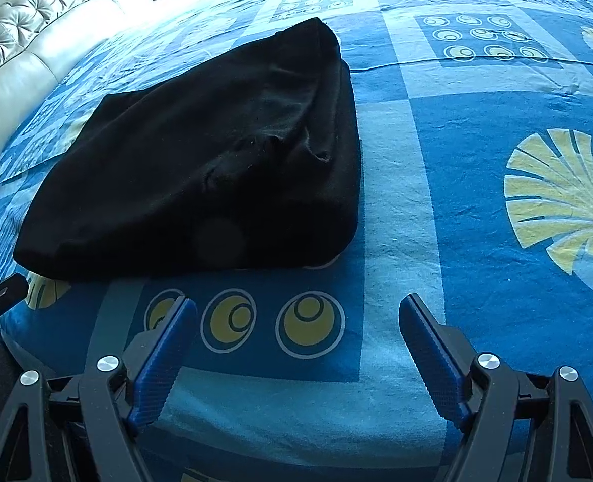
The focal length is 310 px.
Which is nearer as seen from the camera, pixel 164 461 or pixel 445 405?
pixel 445 405

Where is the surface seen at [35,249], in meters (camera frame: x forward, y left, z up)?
(0.179, 0.206, -0.012)

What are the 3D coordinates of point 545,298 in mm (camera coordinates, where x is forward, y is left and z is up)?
(115, -124, -32)

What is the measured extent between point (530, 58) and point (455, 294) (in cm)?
27.5

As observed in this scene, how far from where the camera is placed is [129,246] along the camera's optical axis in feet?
0.54

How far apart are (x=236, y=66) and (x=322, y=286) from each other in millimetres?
174

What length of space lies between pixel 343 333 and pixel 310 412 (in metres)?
0.04

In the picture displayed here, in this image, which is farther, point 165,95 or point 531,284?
point 165,95

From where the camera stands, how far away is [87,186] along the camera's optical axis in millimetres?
203

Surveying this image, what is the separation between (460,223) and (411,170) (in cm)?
4.9

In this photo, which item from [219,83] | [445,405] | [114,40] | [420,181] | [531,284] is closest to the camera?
[445,405]

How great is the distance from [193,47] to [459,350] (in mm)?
581

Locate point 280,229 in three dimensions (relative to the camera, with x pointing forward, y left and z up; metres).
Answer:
(0.148, 0.008, 0.005)

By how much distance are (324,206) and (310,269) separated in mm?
45

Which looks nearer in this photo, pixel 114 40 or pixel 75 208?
pixel 75 208

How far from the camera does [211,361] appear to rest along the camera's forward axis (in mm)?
151

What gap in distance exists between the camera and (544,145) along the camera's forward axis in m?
0.16

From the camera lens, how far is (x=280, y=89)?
0.19 m

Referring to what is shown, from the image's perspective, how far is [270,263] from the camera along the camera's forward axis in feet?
0.55

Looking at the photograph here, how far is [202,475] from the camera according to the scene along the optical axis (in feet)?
0.40

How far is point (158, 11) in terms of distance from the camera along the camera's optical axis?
97.4cm

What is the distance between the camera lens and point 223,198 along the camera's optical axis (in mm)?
144

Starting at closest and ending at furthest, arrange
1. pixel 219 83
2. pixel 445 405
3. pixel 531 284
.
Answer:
1. pixel 445 405
2. pixel 531 284
3. pixel 219 83
